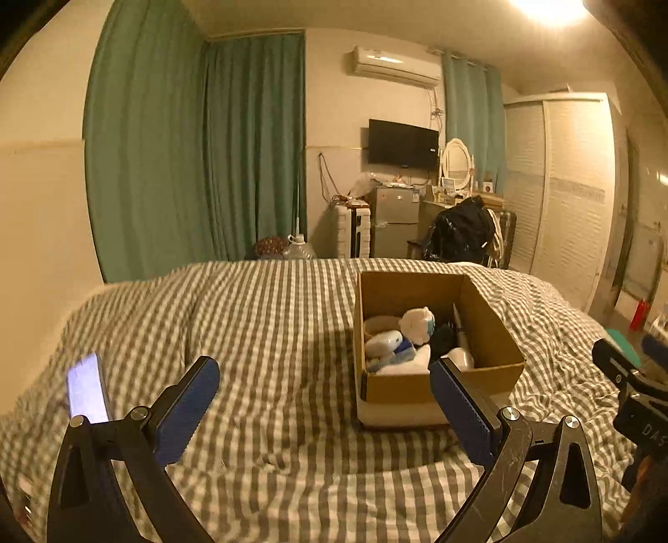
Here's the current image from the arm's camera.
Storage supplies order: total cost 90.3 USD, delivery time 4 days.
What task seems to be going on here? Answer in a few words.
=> Packing or unpacking a box on a bed.
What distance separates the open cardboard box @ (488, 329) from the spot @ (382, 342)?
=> 0.5 feet
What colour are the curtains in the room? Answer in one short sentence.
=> The curtains are a bluish green.
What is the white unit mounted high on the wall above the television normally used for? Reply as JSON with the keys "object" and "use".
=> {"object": "air conditioner", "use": "cooling or heating the air in a room"}
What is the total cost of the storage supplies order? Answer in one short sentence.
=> The total cost is 90.3 USD.
